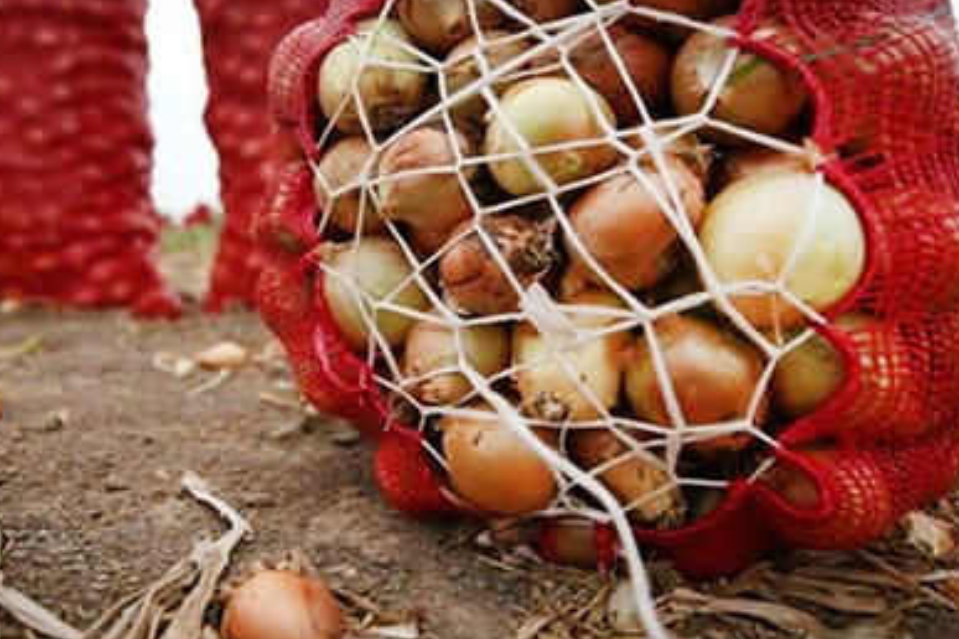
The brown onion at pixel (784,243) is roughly 0.078 m across.
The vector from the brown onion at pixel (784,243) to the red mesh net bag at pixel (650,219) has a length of 0.060 m.
